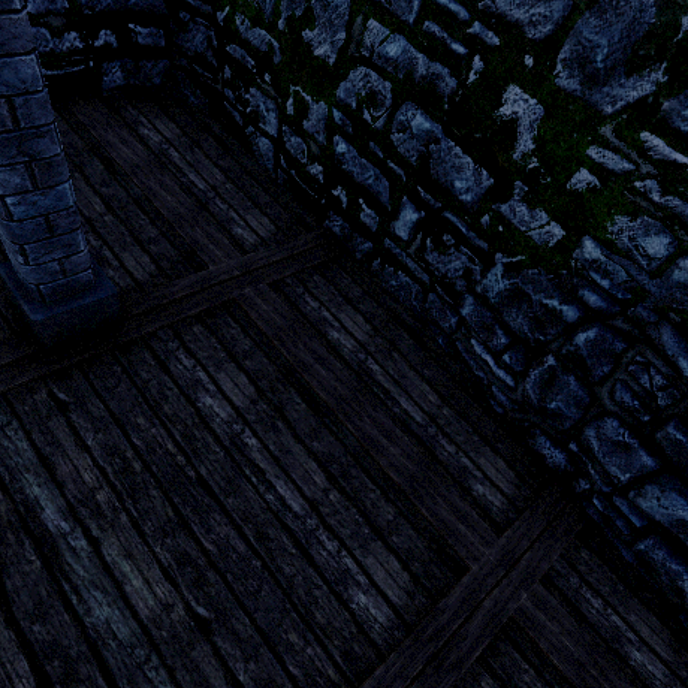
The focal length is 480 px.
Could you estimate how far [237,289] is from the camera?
156 inches

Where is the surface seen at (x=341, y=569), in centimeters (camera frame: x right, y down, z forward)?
(-1, 136, 277)

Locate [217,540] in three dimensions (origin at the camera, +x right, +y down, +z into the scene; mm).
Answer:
(-745, 1162, 2712)

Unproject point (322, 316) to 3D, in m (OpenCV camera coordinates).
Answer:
(-0.18, -0.21, 4.04)

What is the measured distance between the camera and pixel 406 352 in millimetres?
4005

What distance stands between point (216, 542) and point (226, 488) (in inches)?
13.2

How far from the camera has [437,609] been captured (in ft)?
8.92

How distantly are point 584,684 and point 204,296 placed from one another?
3646 millimetres

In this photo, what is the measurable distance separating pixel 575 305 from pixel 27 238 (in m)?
3.23

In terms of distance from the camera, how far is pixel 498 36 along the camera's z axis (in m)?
2.92

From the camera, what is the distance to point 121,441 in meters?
2.96

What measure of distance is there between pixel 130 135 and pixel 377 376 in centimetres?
349

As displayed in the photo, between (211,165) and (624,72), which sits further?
(211,165)

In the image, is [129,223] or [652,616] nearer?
[652,616]

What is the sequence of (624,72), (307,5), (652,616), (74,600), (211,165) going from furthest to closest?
1. (211,165)
2. (307,5)
3. (652,616)
4. (624,72)
5. (74,600)

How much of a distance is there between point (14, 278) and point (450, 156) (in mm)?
2979

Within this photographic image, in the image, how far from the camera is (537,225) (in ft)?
10.3

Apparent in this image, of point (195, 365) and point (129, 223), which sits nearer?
point (195, 365)

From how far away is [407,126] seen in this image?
361 centimetres

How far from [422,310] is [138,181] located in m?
2.80

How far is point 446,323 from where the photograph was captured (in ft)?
13.1

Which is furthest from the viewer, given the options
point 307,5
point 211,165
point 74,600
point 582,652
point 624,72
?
point 211,165

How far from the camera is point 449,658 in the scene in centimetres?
256
